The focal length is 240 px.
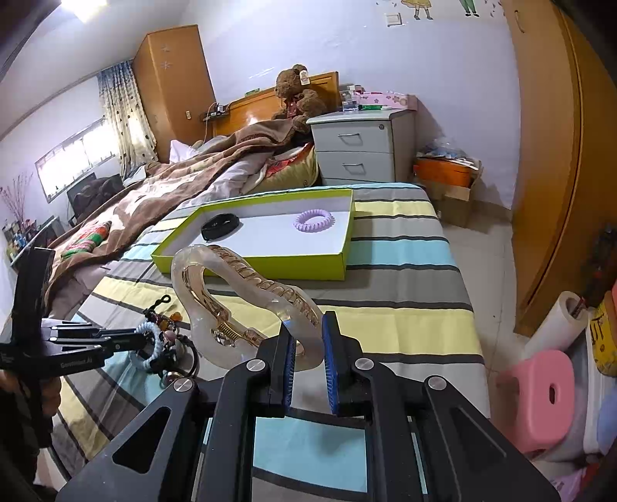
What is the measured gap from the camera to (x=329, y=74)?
1097 mm

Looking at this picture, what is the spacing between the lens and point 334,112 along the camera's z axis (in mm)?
1098

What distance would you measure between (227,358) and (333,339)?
60 mm

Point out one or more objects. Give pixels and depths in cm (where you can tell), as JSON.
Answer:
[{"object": "white nightstand", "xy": [363, 147], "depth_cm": 91.4}, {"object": "box", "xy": [302, 266], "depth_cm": 23.1}, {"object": "pink stool", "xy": [540, 398]}]

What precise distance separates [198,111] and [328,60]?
55.67 inches

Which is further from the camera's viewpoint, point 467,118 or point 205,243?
point 467,118

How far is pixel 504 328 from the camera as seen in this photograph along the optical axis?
1.902 feet

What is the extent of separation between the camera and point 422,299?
0.626ft

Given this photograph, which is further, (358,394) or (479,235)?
(479,235)

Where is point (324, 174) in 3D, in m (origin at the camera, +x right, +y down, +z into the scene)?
(0.088, -0.417, 1.120)

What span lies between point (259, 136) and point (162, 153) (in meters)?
1.811

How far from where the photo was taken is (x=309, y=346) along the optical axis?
0.102 meters

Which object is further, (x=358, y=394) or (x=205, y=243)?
(x=205, y=243)

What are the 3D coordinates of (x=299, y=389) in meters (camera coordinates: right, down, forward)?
(-0.006, 0.093, 0.153)

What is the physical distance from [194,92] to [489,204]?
260.8cm

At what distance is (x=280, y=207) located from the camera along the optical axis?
14.42 inches

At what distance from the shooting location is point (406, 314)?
0.184m

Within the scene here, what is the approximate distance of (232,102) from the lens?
169.1 cm
